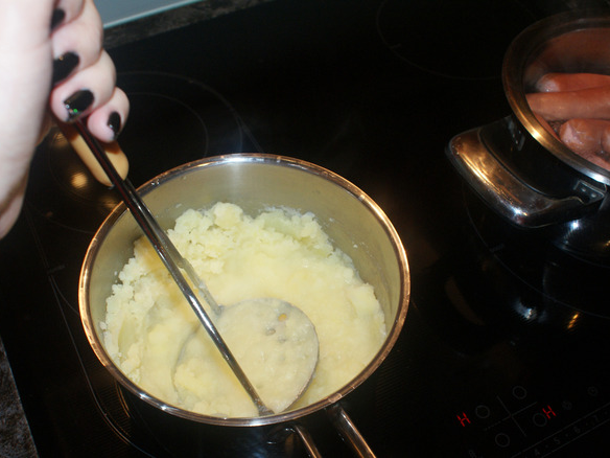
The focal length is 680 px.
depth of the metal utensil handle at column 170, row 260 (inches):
14.5
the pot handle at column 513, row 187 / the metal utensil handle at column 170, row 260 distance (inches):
8.0
